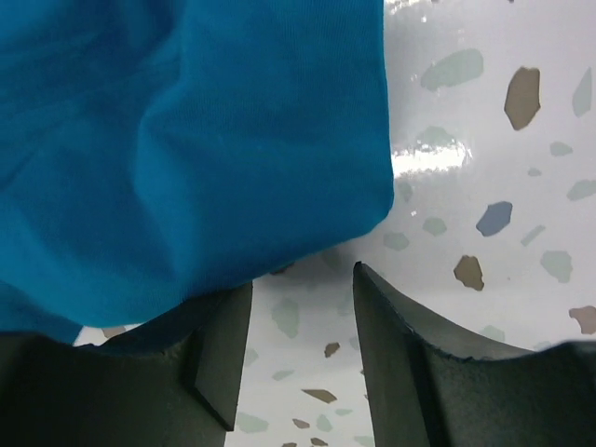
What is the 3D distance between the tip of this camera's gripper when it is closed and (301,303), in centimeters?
2.1

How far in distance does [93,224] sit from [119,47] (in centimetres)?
5.9

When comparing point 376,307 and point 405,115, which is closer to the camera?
point 376,307

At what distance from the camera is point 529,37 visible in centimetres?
11.9

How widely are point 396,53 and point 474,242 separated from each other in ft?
0.26

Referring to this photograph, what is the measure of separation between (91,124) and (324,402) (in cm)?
16.5

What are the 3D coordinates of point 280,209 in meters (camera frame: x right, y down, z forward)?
(-0.008, -0.007, 0.124)

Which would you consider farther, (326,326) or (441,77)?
(326,326)

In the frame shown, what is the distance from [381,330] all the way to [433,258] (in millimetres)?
65

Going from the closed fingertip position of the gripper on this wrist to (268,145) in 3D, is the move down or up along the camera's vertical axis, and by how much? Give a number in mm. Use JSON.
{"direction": "up", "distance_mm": 45}

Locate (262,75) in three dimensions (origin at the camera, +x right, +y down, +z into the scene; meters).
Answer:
(-0.014, -0.048, 0.114)

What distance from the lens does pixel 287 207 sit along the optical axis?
4.91 inches

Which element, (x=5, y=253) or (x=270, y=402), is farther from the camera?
(x=270, y=402)

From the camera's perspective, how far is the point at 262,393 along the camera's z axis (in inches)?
7.42

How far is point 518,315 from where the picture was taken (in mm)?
165

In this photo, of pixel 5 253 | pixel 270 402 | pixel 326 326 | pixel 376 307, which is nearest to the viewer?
pixel 376 307

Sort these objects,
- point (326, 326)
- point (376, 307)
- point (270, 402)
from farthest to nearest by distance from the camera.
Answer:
point (270, 402)
point (326, 326)
point (376, 307)

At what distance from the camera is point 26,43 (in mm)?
115

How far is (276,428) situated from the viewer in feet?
0.66

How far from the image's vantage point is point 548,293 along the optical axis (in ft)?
0.52

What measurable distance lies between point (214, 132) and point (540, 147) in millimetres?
116

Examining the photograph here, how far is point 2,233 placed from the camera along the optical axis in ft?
0.41

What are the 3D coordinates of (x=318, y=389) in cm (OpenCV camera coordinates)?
(0.6, 8.2, 18.6)

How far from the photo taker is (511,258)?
0.501ft

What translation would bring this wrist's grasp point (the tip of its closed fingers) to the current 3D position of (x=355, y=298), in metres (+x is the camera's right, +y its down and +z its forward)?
(0.022, 0.011, 0.003)

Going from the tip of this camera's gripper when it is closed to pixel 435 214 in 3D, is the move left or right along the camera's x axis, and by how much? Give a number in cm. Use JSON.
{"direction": "right", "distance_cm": 5.3}

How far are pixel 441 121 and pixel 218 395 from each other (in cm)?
11.4
